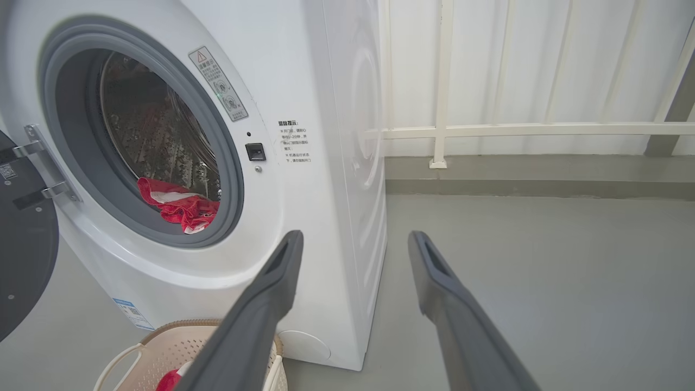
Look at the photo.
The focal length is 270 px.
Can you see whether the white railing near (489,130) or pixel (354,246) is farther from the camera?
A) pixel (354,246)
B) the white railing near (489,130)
B
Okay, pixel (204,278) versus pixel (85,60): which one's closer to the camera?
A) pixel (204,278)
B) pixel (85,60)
B
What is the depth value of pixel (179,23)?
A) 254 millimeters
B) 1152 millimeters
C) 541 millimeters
A
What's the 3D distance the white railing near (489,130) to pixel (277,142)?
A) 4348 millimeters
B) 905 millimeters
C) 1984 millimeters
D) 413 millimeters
B
